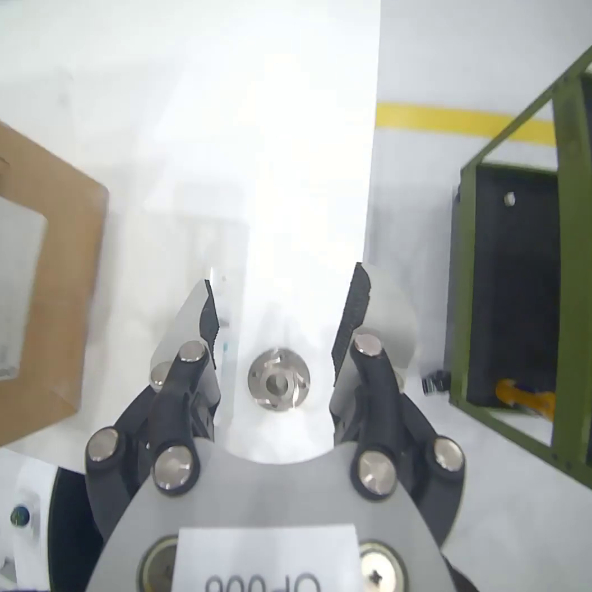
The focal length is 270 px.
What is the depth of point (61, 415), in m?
0.244
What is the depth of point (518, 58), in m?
0.835
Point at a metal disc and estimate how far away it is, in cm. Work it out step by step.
Pixel: (278, 385)
Endpoints: (278, 347), (278, 411)
Size in pixels = 411 - 347 = 64 px
Physical size ≈ 5.7 cm
Depth = focal length × physical size / size in pixels = 270 × 5.7 / 64 = 24.0 cm
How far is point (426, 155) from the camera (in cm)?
84.7
